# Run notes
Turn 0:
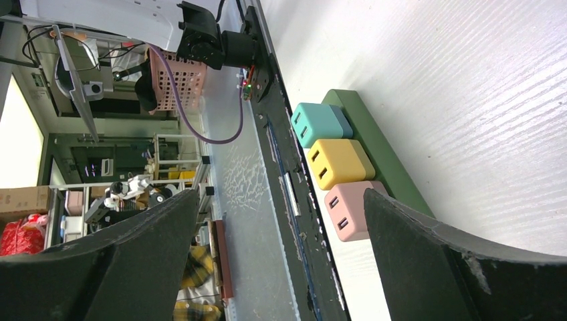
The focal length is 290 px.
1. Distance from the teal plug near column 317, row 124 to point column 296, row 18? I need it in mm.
245
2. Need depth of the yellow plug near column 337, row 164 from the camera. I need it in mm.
229
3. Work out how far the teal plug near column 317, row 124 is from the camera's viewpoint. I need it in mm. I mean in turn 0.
253
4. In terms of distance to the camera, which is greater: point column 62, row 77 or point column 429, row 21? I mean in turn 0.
point column 62, row 77
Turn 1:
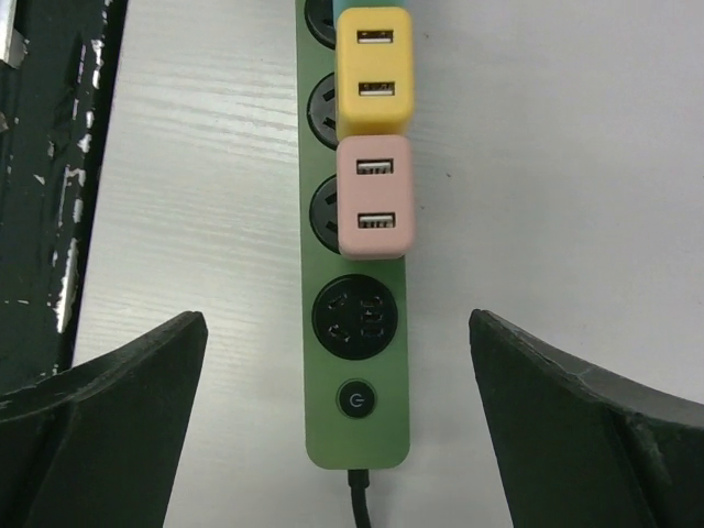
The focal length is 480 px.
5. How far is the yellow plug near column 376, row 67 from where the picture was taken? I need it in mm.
159
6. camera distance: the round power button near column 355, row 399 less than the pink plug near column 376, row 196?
no
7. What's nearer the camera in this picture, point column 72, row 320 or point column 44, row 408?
point column 44, row 408
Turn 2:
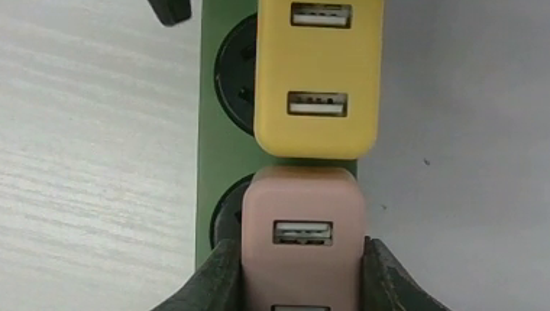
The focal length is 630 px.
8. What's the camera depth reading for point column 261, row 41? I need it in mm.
131
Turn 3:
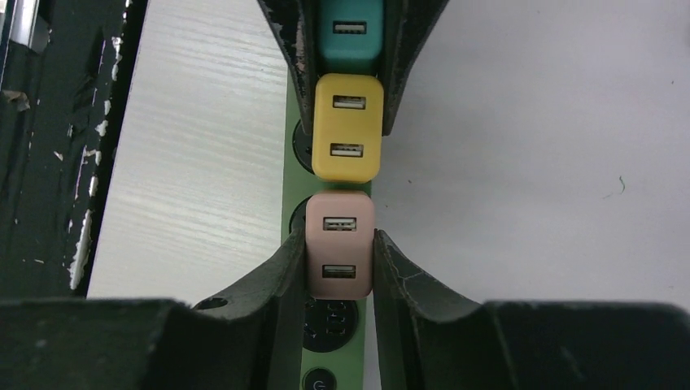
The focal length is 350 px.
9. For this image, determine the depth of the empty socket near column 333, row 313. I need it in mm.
178
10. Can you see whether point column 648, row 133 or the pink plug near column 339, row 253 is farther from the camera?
point column 648, row 133
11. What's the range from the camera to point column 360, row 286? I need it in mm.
132
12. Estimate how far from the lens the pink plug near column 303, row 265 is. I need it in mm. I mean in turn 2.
128
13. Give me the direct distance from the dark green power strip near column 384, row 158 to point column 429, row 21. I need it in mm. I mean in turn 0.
116
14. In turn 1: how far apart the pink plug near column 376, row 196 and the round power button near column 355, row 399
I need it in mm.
92
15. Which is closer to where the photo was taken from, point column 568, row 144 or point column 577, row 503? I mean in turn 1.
point column 577, row 503
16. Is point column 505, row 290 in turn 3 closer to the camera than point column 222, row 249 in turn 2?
no
